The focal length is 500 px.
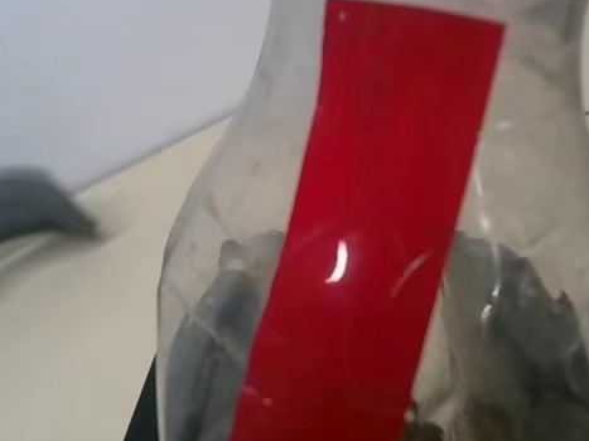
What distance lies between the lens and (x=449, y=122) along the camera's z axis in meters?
0.120

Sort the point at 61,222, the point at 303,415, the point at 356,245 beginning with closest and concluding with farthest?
the point at 303,415
the point at 356,245
the point at 61,222

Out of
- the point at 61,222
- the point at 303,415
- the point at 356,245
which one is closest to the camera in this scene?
the point at 303,415

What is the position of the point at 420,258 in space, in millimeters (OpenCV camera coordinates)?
(24, 7, 92)

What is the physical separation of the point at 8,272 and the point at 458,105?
387mm

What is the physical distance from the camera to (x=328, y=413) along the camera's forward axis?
0.195 ft

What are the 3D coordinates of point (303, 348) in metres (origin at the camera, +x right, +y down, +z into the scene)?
(0.001, 0.017, 0.068)

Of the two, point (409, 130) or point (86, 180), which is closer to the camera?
point (409, 130)

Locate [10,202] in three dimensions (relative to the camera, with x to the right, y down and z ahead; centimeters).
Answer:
(-20.8, -1.4, 37.6)

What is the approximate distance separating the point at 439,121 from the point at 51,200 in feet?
1.114

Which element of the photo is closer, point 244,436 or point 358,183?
point 244,436

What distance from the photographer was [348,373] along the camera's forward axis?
6.3cm

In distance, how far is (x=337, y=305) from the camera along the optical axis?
0.259 feet

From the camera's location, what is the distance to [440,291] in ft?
0.276

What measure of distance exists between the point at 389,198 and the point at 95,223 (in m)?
0.359

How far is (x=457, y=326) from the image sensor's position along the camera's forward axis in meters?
0.072

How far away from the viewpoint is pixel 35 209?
1.271 feet

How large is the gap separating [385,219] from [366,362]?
4.5 centimetres

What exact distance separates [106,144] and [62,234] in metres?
0.110

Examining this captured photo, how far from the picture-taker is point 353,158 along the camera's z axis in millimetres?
121

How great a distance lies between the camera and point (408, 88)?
0.126 meters
